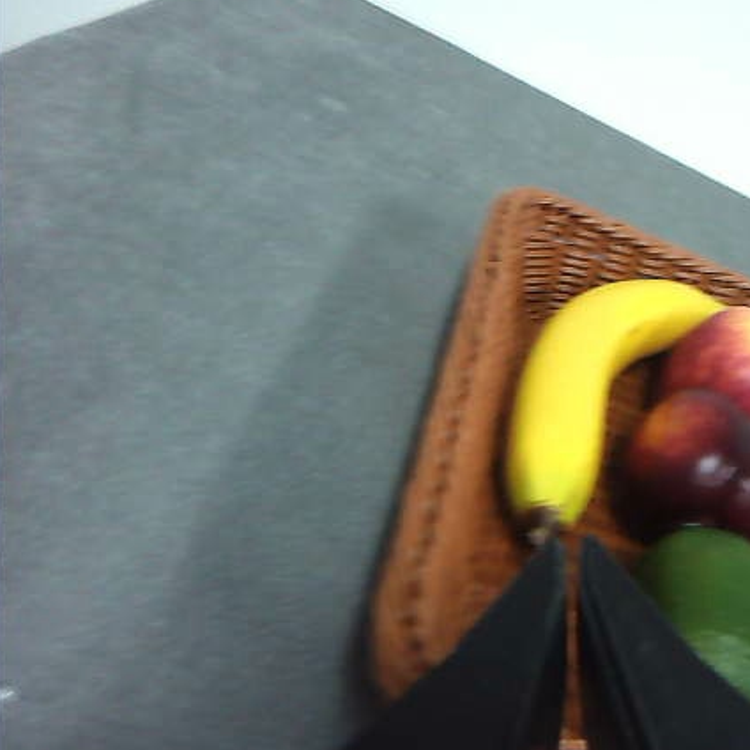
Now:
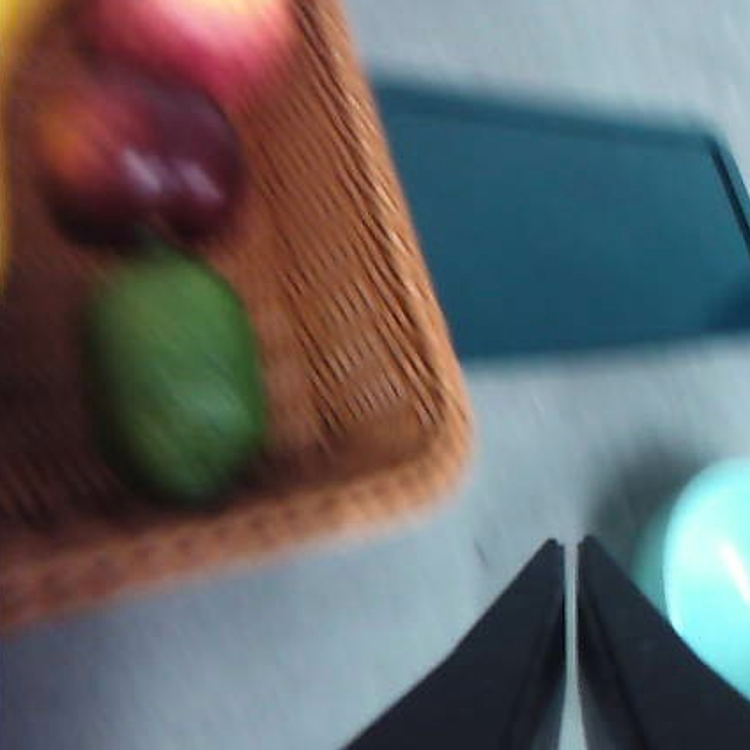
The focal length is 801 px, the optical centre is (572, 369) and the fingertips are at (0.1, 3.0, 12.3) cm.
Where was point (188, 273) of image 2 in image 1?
[738, 543]
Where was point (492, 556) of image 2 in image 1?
out of view
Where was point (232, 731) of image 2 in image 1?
out of view
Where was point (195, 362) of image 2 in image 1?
[741, 609]
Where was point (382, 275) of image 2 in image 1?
out of view
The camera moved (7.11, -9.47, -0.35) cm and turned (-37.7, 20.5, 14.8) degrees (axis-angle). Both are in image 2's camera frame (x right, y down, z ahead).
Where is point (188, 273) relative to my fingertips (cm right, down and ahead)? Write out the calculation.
Match in image 1: (738, 543)
Lens distortion: small
With the camera's turn undone = (738, 543) rotated by (37.7, -20.5, -14.8) degrees = (409, -25)
Disparity in y = -25 - 273 = -298 px
Pixels from centre = -25 - 369 = -394 px
Depth = (focal length * move down - pixels from centre * move ahead) / disparity = (801 * (-9.47) - (-394) * (-0.35)) / (-298) = (-7585.47 - 137.9) / (-298) = -7723.37 / (-298) = 25.9 cm
Right of the camera = (x - centre x) * depth / focal length = (188 - 572) * 25.9 / 801 = -12.4 cm
Down from the camera = (y - centre y) * depth / focal length = (273 - 369) * 25.9 / 801 = -3.1 cm
From the fingertips = (right, down, depth) - fingertips = (-12.4, -3.1, 25.9) - (0.1, 3.0, 12.3) = (-12.5, -6.1, 13.6) cm
If I closed now, would that point be between the fingertips? no
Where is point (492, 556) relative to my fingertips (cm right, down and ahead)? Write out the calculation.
Match in image 1: out of view, so can't triangulate
Depth: about 34.6 cm
Right of the camera = (x - centre x) * depth / focal length = (492 - 572) * 34.6 / 801 = -3.5 cm
Down from the camera = (y - centre y) * depth / focal length = (556 - 369) * 34.6 / 801 = 8.1 cm
From the fingertips = (right, down, depth) - fingertips = (-3.5, 8.1, 34.6) - (0.1, 3.0, 12.3) = (-3.6, 5.1, 22.3) cm
If I closed now, would that point be between the fingertips? no
